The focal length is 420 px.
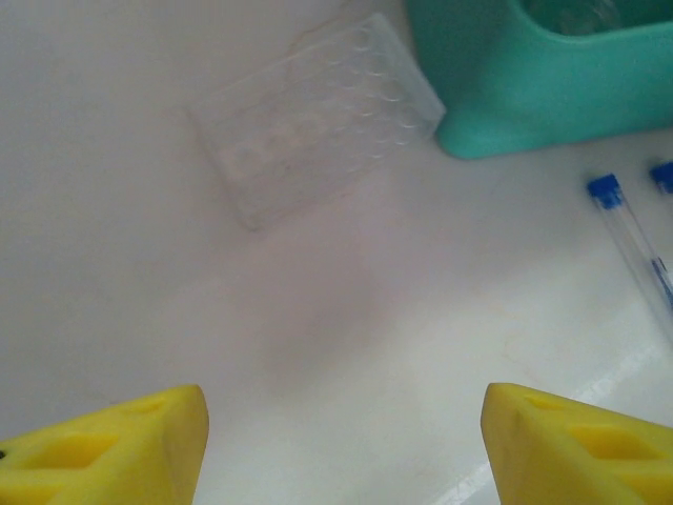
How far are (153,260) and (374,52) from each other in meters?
0.200

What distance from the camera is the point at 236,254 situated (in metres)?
0.255

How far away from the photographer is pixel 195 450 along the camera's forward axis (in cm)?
8.8

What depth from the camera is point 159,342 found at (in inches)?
9.63

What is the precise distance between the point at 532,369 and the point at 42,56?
1.232ft

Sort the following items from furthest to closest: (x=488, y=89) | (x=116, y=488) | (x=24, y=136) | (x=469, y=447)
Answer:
(x=24, y=136) > (x=469, y=447) > (x=488, y=89) > (x=116, y=488)

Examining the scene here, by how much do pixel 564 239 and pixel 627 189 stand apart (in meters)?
0.056

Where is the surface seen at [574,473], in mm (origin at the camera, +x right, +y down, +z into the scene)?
(34, 32, 59)

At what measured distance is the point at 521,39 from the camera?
6.22 inches

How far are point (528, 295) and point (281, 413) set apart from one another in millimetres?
166

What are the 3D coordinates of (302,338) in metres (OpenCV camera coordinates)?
(-0.021, 0.052, 0.247)

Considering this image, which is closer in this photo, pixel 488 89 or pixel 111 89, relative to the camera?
pixel 488 89

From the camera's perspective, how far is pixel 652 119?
24.8cm

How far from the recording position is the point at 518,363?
247mm

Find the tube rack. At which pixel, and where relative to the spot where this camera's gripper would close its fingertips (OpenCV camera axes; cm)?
[315, 121], offset (-1.5, -12.0, 17.7)

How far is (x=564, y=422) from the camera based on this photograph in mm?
71

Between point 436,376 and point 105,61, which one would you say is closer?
point 436,376

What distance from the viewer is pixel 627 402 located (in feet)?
0.803
